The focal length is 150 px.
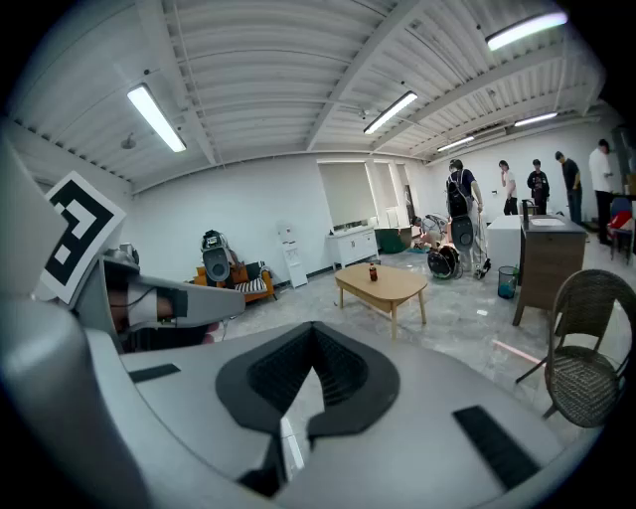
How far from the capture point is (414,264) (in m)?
2.455

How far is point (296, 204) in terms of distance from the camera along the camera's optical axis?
309.0 cm

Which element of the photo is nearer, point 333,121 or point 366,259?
point 333,121

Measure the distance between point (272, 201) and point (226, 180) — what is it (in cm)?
104.5

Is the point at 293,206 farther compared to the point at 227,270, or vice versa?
the point at 293,206

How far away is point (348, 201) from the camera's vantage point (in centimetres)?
369.8

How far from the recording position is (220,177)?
252.5 cm

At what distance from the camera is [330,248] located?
331.1 centimetres

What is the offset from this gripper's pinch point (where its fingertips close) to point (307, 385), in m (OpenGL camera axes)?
(-0.046, -0.930, -0.774)

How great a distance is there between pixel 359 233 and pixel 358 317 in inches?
77.50

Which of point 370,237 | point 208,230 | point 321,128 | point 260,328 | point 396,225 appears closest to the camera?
point 260,328

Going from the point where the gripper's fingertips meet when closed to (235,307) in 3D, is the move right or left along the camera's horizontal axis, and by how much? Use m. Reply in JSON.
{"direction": "left", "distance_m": 0.072}

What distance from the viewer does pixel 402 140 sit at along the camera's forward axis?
131.92 inches

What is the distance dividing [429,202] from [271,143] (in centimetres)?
555.0

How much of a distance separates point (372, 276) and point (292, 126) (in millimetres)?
2832

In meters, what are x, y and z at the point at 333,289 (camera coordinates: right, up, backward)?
(0.301, -0.634, -2.387)

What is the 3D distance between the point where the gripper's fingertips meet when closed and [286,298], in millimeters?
2512

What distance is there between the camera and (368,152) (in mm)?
3526

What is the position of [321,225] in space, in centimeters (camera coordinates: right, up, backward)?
(14.7, 57.6, -331.3)

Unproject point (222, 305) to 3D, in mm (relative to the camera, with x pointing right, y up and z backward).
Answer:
(-85, -50, -120)

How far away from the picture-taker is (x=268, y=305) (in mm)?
2331

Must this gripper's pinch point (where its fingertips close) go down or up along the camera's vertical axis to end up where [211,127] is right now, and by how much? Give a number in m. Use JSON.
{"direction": "up", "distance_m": 1.935}

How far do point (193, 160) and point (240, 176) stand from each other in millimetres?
1050

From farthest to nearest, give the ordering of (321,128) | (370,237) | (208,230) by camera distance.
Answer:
(370,237) > (208,230) > (321,128)

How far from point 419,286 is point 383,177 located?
13.964 ft

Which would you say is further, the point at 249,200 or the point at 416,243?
the point at 416,243

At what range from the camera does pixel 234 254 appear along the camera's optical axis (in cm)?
227.9
